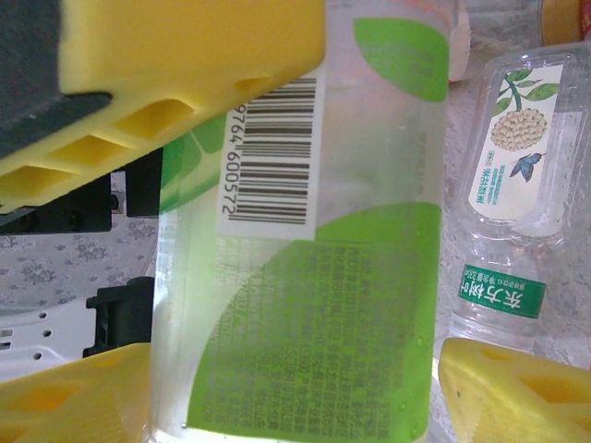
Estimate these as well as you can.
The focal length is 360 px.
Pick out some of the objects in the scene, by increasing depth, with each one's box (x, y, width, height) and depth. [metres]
- clear plastic bottle: [451, 42, 140, 309], 0.170 m
- clear plastic bottle: [451, 0, 134, 81], 0.256 m

